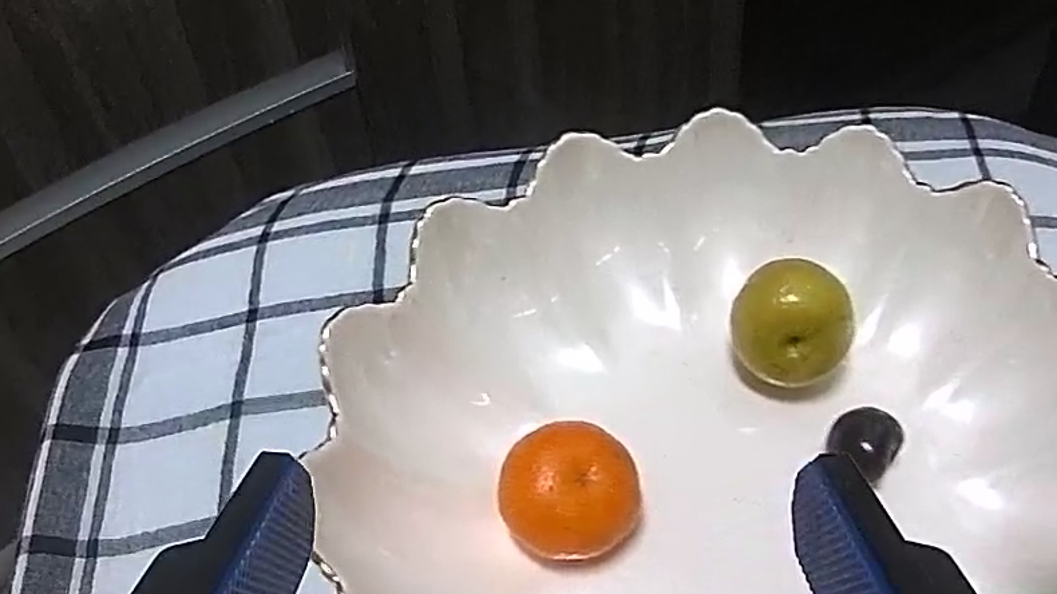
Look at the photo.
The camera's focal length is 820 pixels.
**Question:** Were the photo reflected across its horizontal midline, where would the green plum end up, left or right?
**Answer:** right

**Question:** Cutting a strip off one side of this photo to lose the mandarin at (569, 491) but keep the green plum, which side should I cut, left or right?
**Answer:** left

**Question:** When the scalloped white bowl at (1029, 278) is dragged toward the photo's centre, which side of it leads, left or right?
**Answer:** left

